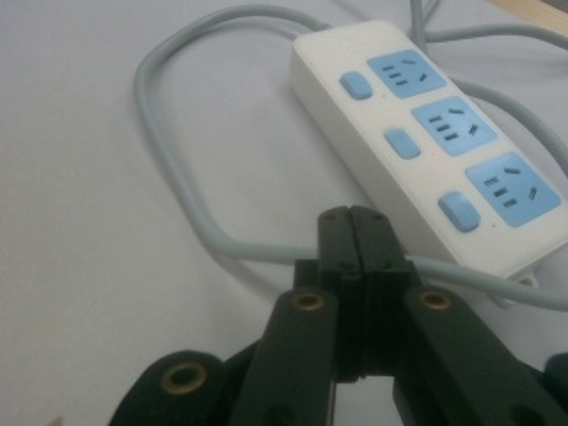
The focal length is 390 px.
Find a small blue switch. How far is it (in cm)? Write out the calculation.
Pixel: (460, 212)
Edge pixels: (447, 193), (473, 229)
Size in the image = √((473 − 447)² + (229 − 193)²) = 44 px
Physical size ≈ 1.8 cm
Distance = focal length × physical size / size in the image = 390 × 1.8 / 44 = 16.0 cm
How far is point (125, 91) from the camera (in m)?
0.218
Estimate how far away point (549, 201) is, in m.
0.172
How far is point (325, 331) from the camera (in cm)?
6.3
